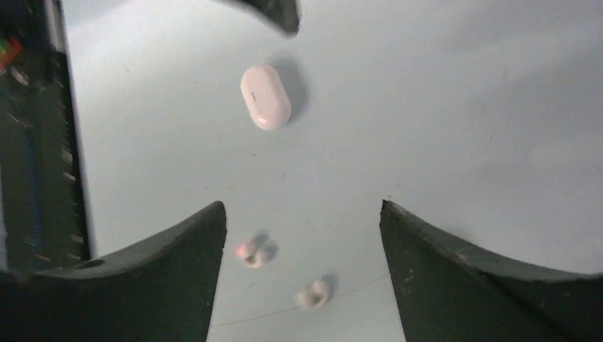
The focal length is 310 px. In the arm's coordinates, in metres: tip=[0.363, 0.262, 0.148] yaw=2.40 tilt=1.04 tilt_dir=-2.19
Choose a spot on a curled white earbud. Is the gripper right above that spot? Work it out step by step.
Curled white earbud: at (313, 297)
Spot straight below the gripper: (335, 210)
Error right in the picture: about -0.020 m
Error up in the picture: about -0.077 m
Picture right, in the arm's axes = (cos(yaw), sin(yaw)) = (cos(2.40), sin(2.40)) = (-0.737, 0.675)
Picture up, in the arm's axes = (-sin(yaw), cos(yaw)) = (-0.675, -0.737)
Move = error right * picture right + error up * picture up = -0.020 * (-0.737, 0.675) + (-0.077) * (-0.675, -0.737) = (0.067, 0.043) m
Target = tip + move = (0.363, 0.262) + (0.067, 0.043) = (0.430, 0.305) m
Distance to move = sqrt(0.067^2 + 0.043^2) = 0.080 m
Lined up (within 0.02 m)? 0.080 >= 0.02, so no
